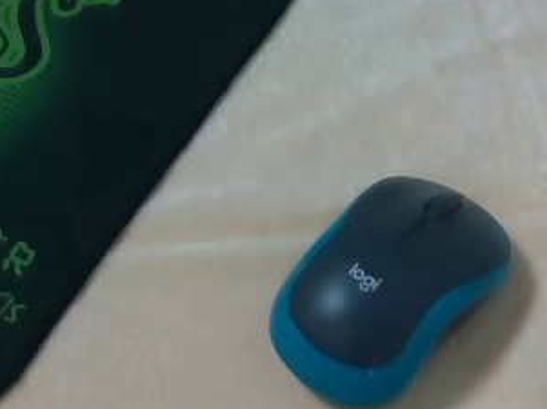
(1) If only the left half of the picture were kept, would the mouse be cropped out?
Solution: yes
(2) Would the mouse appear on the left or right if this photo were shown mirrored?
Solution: left
